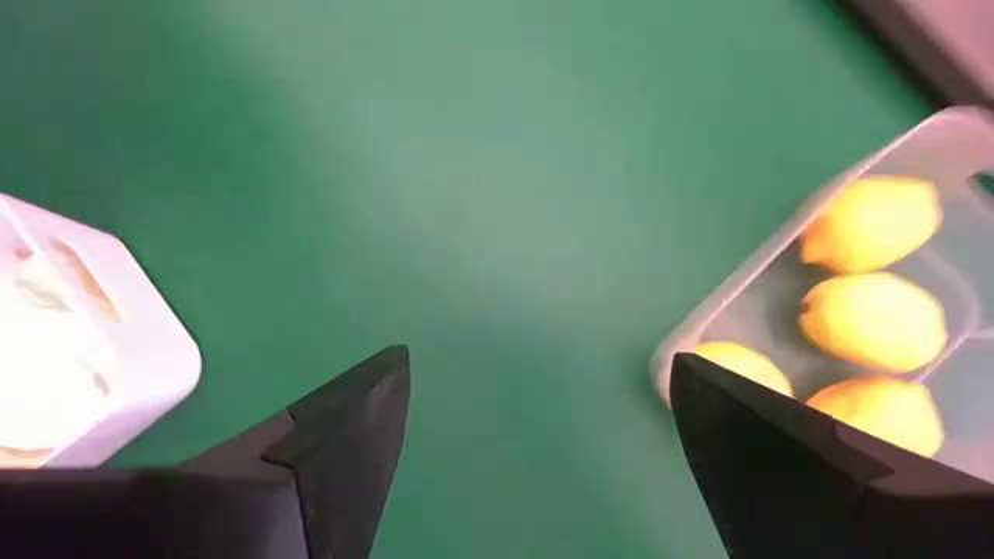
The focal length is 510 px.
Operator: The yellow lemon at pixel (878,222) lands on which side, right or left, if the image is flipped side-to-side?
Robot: left
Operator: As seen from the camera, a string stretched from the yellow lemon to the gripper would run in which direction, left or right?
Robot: left
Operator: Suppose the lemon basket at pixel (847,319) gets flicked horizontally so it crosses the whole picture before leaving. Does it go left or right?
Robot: left
